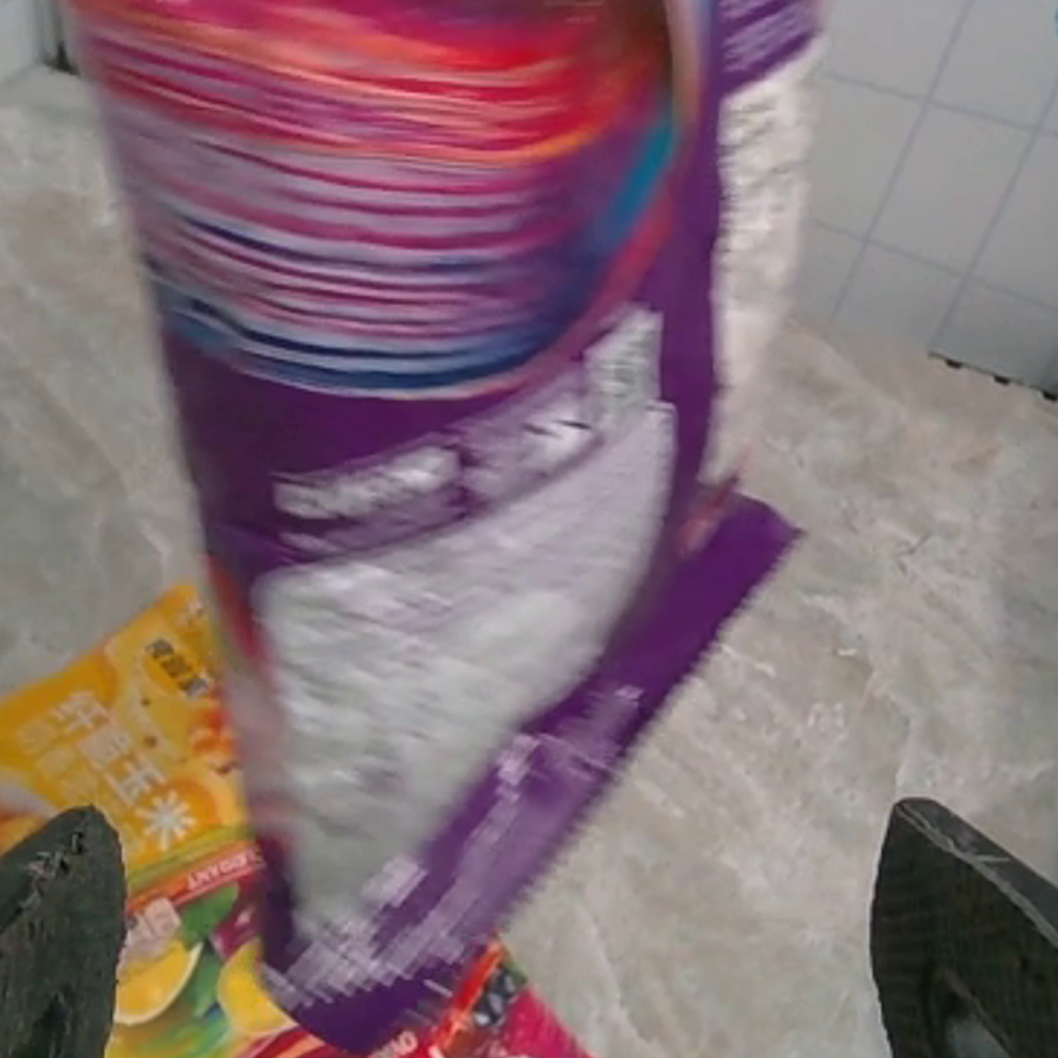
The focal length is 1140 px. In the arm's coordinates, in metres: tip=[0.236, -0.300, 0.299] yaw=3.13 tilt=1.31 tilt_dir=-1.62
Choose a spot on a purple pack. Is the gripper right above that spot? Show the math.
Purple pack: at (444, 50)
Where the gripper would land: below the picture
Offset right in the picture ≈ -0.011 m
Offset up in the picture ≈ 0.048 m
Picture right, in the arm's axes = (cos(yaw), sin(yaw)) = (cos(3.13), sin(3.13)) = (-1.000, 0.012)
Picture up, in the arm's axes = (-sin(yaw), cos(yaw)) = (-0.012, -1.000)
Move = offset right × picture right + offset up × picture up = -0.011 × (-1.000, 0.012) + 0.048 × (-0.012, -1.000) = (0.010, -0.048) m
New position = tip + move = (0.236, -0.300) + (0.010, -0.048) = (0.246, -0.348) m
Length of the move = √(0.010² + (-0.048)²) = 0.049 m
Lined up (within 0.02 m)? 0.049 ≥ 0.02, so no
